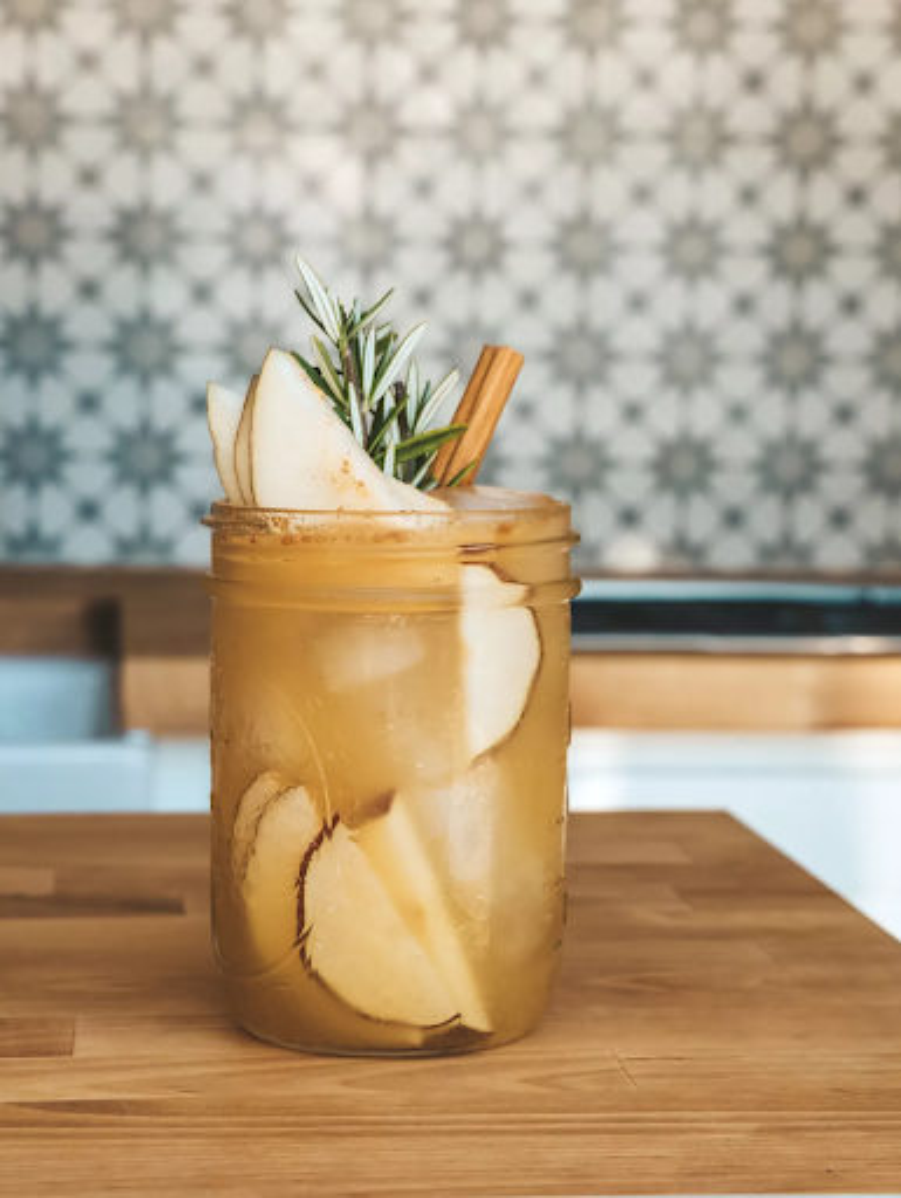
Sanity check: how long is the jar mouth really?
Answer: 8.1 cm
What's the range from the camera to the cinnamon stick @ (464, 412)?
Answer: 53.5 cm
